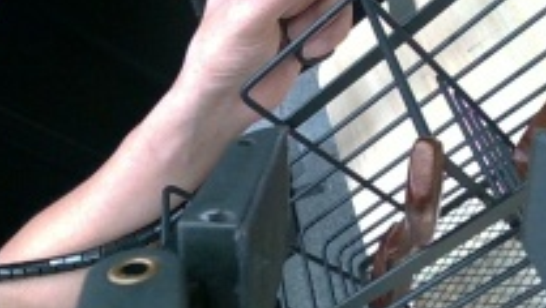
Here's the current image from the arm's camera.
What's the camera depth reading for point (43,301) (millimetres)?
395 millimeters

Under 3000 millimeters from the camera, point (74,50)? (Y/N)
Y

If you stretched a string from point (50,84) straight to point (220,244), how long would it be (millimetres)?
1164 millimeters

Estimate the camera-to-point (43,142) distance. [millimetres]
1142 millimeters

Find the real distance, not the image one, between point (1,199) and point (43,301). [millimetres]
789 millimeters

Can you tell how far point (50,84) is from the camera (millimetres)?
1150 millimeters

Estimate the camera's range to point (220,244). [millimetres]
71 millimeters

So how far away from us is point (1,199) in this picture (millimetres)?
1108 millimeters

